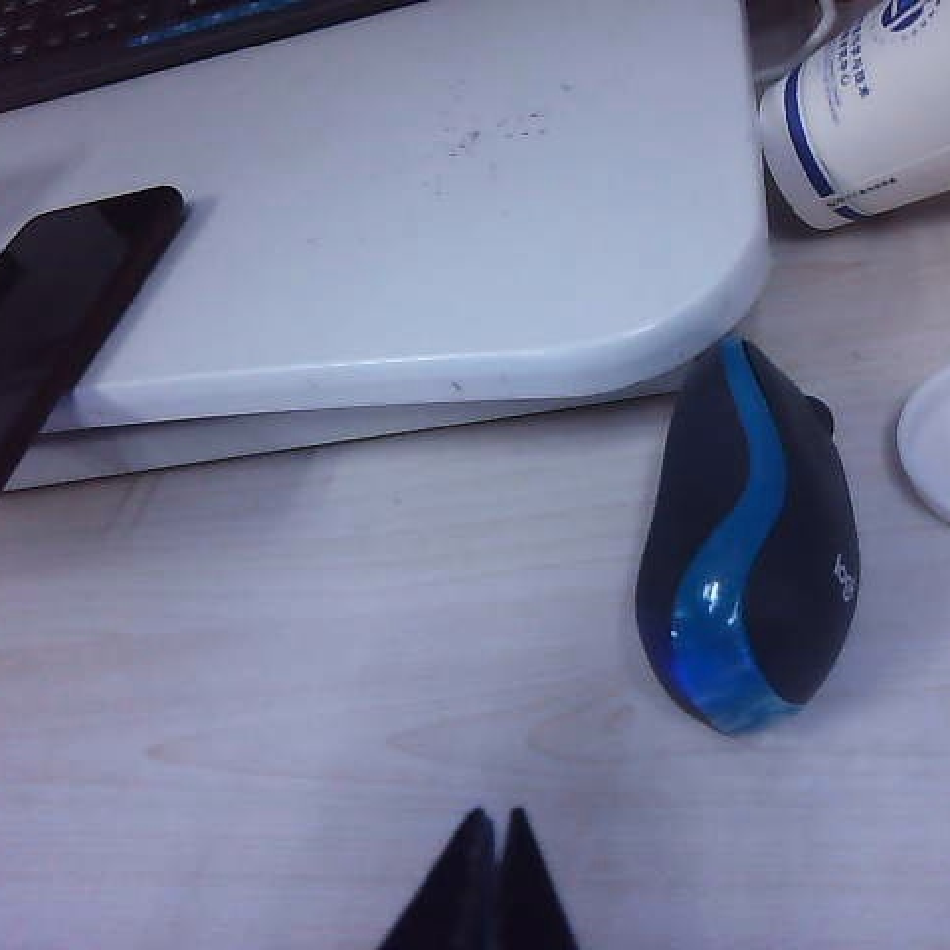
Is the claim 'the white paper cup is not on the left side of the photo' correct?

yes

Seen from the camera, does reaching the phone from its left put the hand between the white paper cup and the phone?

no

To move the phone toward the middle of the image, do I slide it right or left?

right

